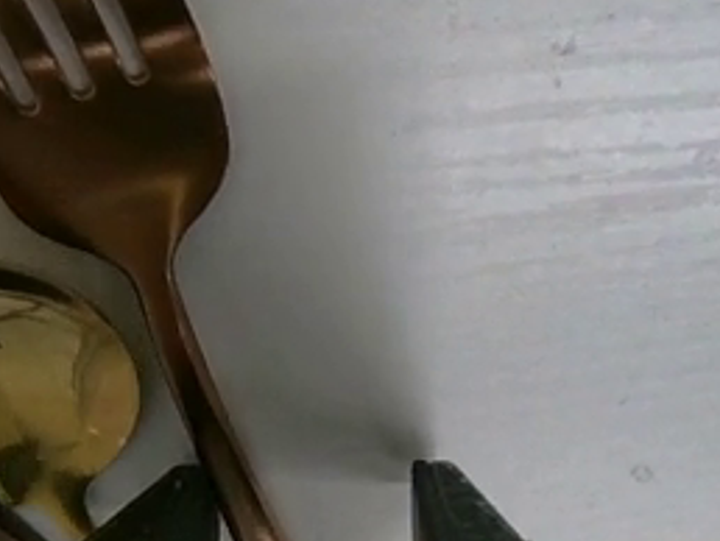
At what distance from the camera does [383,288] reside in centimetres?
13.3

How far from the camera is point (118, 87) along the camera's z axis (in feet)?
0.369

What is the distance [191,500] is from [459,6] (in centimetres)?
6.3

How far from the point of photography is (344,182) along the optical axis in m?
0.125

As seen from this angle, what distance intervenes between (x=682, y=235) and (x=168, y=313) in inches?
2.47

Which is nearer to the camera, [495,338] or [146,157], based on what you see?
[146,157]

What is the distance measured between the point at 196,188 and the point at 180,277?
0.55 inches

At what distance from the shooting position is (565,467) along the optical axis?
153mm

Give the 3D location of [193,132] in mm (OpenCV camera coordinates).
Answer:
(-17, -14, 116)

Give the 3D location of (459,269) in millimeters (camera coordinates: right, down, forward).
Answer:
(12, 0, 133)

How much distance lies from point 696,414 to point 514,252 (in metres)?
0.040

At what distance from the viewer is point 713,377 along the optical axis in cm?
14.8

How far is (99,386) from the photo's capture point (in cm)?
13.0

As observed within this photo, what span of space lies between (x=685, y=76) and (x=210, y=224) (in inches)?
2.19

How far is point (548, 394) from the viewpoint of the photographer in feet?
0.478

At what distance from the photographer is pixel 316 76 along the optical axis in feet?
0.387

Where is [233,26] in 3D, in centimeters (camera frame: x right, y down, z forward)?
(-1.3, -2.5, 11.4)

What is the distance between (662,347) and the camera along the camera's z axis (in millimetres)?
144
